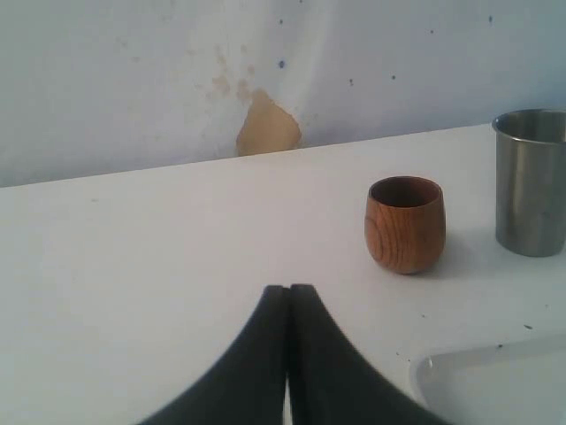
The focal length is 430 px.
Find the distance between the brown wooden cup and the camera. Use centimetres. 38 centimetres.
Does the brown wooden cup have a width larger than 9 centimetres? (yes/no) no
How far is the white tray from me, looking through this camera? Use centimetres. 30 centimetres from the camera.
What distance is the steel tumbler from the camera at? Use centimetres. It's roughly 37 centimetres from the lens.
